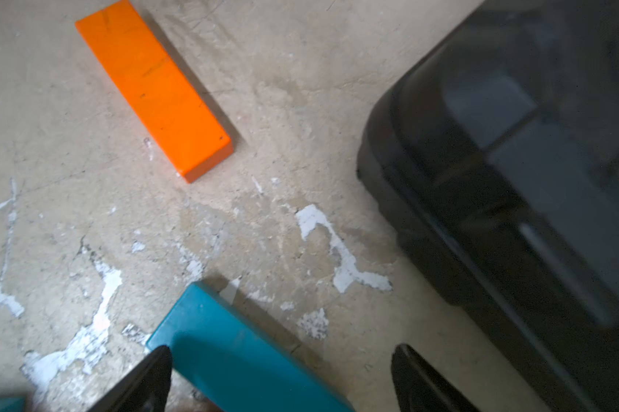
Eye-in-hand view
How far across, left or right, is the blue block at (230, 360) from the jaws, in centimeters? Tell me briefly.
Best guess: 2.1 cm to the left.
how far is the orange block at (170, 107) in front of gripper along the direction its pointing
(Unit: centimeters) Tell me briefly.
Estimated 6.4 cm.
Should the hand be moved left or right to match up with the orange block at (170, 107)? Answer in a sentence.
That's left.
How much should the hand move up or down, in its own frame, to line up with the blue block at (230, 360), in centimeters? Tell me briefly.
About 0.5 cm down.
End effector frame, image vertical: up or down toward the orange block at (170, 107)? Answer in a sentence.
Move the hand up.
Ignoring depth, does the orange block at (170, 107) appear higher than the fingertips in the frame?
Yes.
